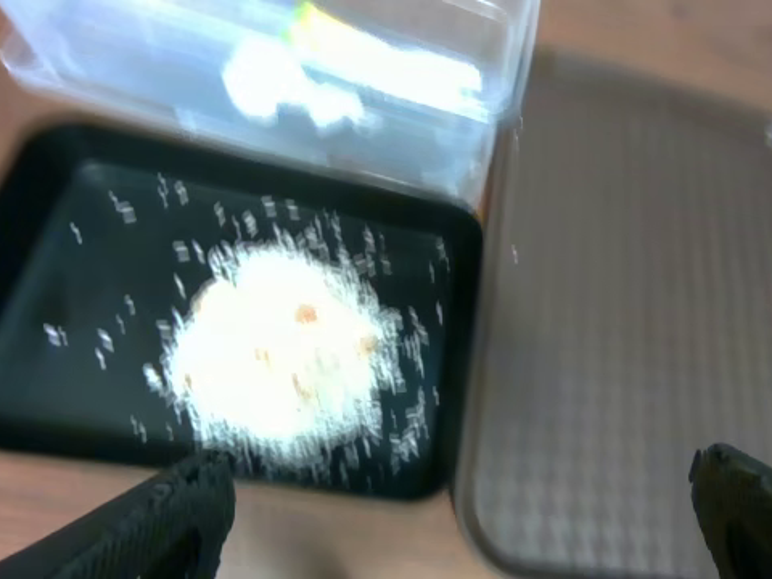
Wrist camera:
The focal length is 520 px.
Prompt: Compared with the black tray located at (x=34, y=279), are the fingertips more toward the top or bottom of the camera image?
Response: bottom

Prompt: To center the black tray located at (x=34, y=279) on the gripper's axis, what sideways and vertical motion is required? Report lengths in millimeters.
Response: 245 mm left; 53 mm down

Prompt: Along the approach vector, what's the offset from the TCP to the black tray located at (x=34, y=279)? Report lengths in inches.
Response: 7.8 in

